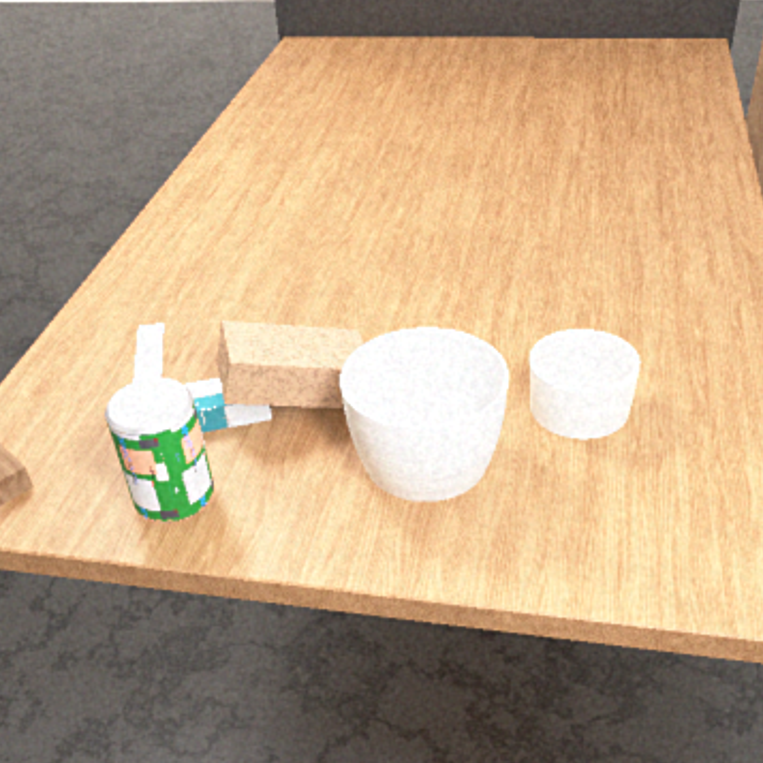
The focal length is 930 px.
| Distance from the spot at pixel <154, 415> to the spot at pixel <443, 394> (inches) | 11.1 |
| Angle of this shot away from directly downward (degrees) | 53 |
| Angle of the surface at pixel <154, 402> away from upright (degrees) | 90 |
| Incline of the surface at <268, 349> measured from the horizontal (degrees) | 16 |
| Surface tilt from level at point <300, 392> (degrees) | 90 |
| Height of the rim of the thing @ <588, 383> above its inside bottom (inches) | 2.1 |
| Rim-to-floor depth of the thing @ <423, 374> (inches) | 3.7 |
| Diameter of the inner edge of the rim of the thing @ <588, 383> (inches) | 3.7 |
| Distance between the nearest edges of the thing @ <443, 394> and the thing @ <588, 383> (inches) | 1.8 |
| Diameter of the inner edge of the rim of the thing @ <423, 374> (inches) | 5.6 |
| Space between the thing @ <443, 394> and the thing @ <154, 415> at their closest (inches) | 4.9 |
